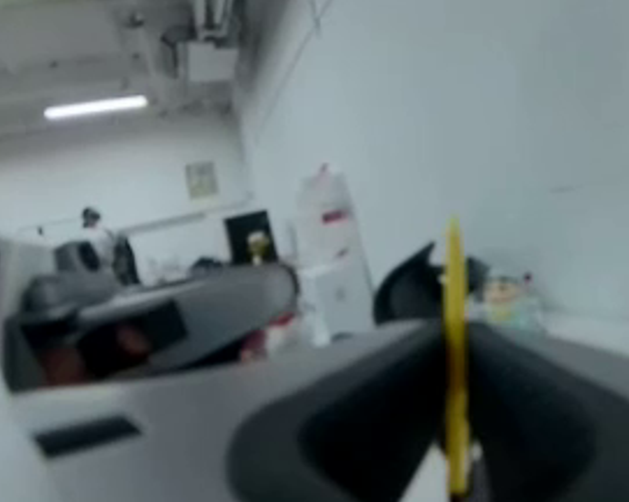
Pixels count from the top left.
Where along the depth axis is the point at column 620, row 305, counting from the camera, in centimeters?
57 cm.
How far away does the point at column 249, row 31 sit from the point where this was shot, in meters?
3.75 m.
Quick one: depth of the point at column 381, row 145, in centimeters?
138 cm.
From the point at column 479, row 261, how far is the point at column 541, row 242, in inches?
11 in.
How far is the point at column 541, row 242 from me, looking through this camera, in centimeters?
73 cm.
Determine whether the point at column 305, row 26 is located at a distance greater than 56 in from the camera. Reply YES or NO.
YES.
